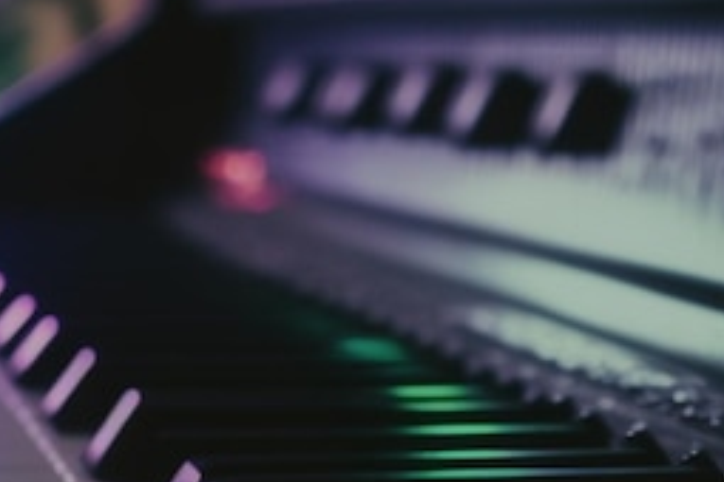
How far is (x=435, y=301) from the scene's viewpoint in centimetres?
141

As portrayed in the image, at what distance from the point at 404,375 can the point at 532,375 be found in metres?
0.09

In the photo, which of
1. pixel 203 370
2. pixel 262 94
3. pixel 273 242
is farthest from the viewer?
pixel 262 94

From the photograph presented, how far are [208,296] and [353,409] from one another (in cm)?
45

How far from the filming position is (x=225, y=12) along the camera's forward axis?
2104mm

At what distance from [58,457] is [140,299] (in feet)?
1.21

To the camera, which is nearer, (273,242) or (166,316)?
(166,316)

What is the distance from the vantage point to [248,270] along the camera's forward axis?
1.62m

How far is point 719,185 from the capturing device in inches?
46.6

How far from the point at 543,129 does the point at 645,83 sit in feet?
0.33

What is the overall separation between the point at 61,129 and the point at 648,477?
4.67 feet

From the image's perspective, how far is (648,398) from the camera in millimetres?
1046

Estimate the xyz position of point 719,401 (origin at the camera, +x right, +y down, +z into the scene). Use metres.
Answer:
(0.20, 0.09, 1.03)

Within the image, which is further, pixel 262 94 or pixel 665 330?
pixel 262 94

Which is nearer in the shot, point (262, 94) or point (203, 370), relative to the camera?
point (203, 370)

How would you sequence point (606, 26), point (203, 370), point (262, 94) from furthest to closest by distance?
point (262, 94) > point (606, 26) > point (203, 370)

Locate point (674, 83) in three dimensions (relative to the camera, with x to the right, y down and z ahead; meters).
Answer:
(0.21, -0.11, 1.28)

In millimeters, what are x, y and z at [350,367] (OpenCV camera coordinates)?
(-8, 82, 1186)

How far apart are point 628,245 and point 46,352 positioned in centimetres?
42

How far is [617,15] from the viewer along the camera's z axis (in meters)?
1.36

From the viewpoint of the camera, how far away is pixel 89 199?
85.6 inches

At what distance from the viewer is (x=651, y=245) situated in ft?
4.17

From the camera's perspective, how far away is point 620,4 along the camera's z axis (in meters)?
1.33
